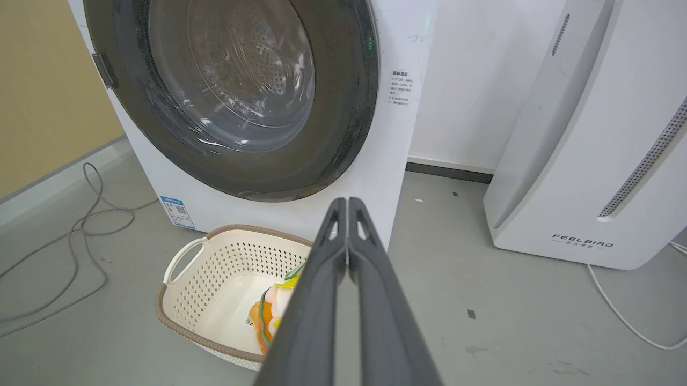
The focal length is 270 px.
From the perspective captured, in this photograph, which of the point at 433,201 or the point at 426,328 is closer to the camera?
the point at 426,328

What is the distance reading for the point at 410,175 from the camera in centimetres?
104.2

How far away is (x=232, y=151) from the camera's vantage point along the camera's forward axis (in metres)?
0.509

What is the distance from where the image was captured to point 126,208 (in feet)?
2.825

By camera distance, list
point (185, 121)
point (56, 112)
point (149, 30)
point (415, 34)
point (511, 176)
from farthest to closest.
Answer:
1. point (56, 112)
2. point (511, 176)
3. point (185, 121)
4. point (149, 30)
5. point (415, 34)

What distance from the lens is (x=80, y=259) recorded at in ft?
2.281

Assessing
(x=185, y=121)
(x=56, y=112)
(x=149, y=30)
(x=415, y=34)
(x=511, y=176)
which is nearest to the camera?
(x=415, y=34)

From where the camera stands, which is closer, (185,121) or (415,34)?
(415,34)

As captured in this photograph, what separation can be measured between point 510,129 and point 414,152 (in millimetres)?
315

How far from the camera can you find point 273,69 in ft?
1.487

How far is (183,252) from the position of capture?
51.3 centimetres

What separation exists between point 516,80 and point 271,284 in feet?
2.900

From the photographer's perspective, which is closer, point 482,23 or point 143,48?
point 143,48

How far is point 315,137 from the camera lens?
423 mm

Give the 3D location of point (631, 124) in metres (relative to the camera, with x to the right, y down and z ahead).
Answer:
(0.526, -0.118, 0.452)

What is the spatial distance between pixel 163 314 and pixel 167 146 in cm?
31.1

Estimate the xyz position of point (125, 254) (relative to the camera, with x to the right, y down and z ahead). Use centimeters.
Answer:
(-59.3, 17.9, 71.3)

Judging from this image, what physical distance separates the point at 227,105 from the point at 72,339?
59.8 centimetres

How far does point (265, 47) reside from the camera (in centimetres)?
43.3

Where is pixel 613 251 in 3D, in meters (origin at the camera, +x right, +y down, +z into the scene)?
(0.694, 0.159, 0.643)

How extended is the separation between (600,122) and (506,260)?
41.1 cm

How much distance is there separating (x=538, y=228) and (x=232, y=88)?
775 mm

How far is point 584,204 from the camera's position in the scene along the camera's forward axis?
577 millimetres
